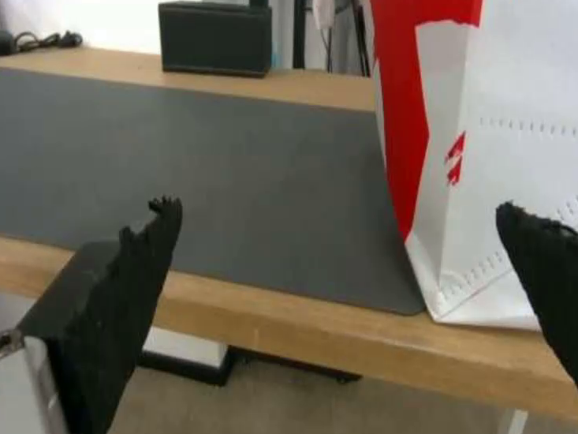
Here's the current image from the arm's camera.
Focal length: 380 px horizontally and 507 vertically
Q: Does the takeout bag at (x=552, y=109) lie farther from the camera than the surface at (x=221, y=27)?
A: No
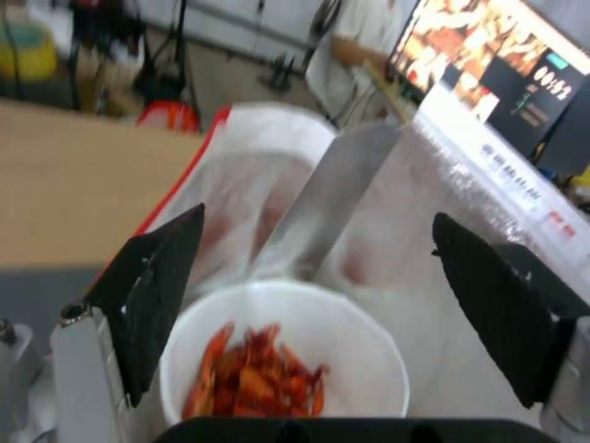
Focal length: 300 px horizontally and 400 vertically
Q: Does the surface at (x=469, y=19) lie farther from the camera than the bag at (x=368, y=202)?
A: Yes
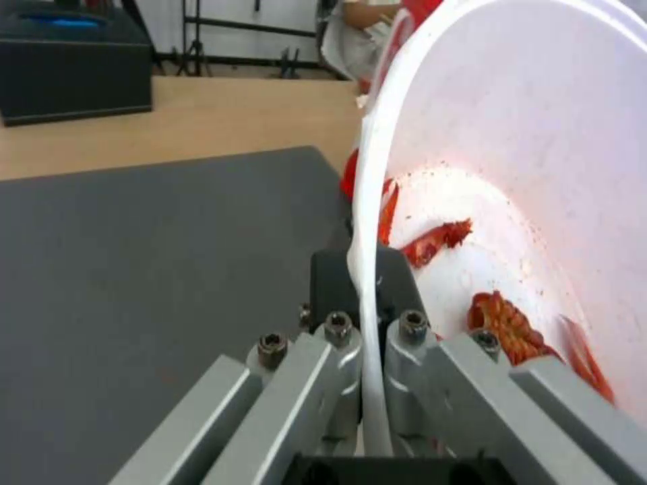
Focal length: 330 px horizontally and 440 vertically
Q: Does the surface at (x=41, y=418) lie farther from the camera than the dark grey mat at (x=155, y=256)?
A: No
